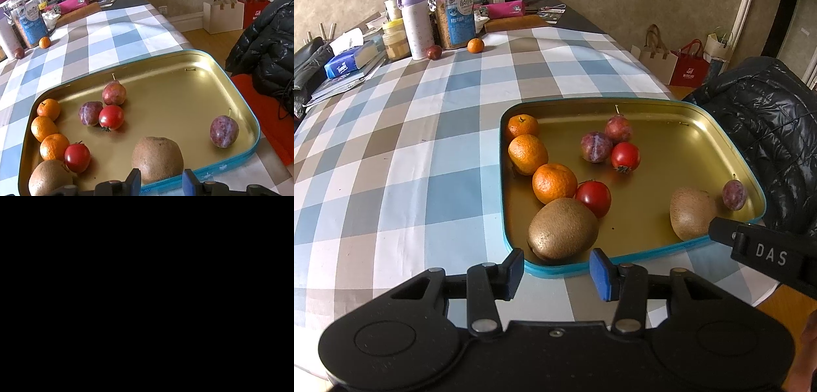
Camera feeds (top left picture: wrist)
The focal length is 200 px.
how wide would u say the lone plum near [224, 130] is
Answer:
About 3.5 centimetres
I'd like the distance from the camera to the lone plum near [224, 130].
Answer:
About 22.5 centimetres
